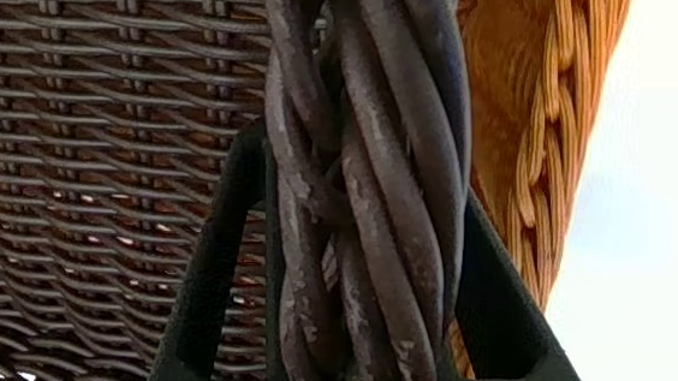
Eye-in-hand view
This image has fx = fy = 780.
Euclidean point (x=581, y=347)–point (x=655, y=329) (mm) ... 40
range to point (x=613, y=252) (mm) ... 433
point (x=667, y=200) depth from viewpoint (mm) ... 415
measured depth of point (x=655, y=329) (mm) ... 441
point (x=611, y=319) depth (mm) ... 446
